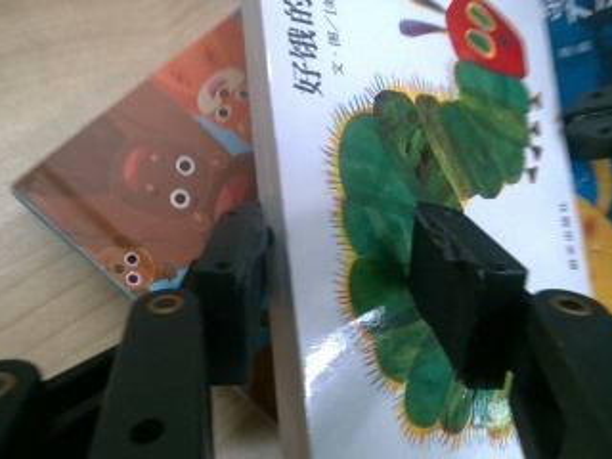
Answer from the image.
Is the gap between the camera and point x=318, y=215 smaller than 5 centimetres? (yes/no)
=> No.
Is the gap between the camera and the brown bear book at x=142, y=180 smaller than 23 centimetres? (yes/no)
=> Yes.
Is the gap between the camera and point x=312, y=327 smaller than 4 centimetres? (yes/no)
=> No.
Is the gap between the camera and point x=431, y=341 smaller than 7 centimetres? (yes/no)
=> No.
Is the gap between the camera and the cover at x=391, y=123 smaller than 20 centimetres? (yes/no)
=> Yes.
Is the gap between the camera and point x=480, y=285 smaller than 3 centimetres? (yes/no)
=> No.
